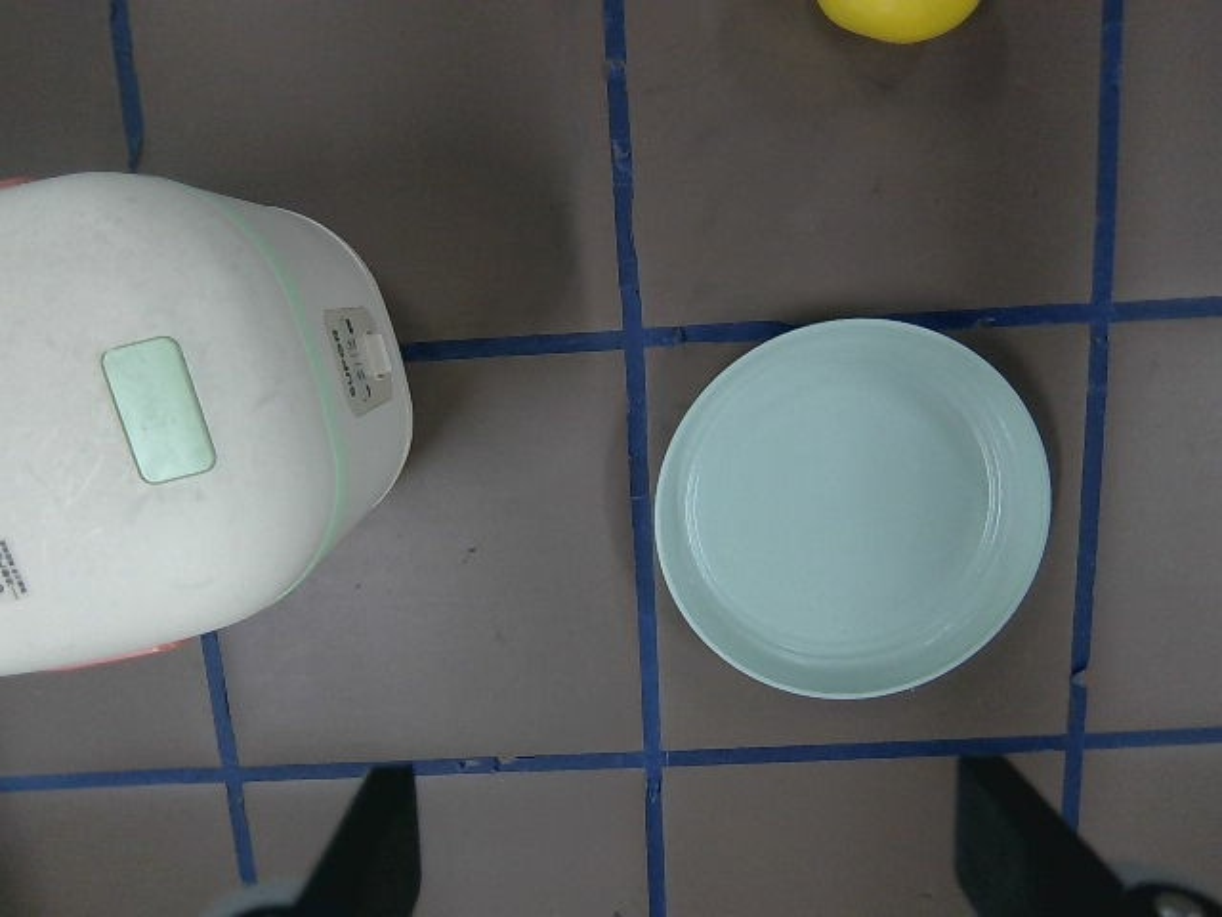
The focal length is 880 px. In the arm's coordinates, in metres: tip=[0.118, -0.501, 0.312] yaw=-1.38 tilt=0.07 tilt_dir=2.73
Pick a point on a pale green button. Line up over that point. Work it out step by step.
Pale green button: at (149, 383)
Spot straight below the gripper: (662, 487)
Gap right in the picture ~ -0.165 m
Gap up in the picture ~ 0.068 m
Picture right, in the arm's axes = (cos(yaw), sin(yaw)) = (cos(-1.38), sin(-1.38)) = (0.190, -0.982)
Picture up, in the arm's axes = (-sin(yaw), cos(yaw)) = (0.982, 0.190)
Move = gap right * picture right + gap up * picture up = -0.165 * (0.190, -0.982) + 0.068 * (0.982, 0.190) = (0.035, 0.175) m
Goal = tip + move = (0.118, -0.501) + (0.035, 0.175) = (0.153, -0.326) m
Length of the move = sqrt(0.035**2 + 0.175**2) = 0.178 m
Lined up before the move (within 0.02 m)? 0.178 >= 0.02, so no
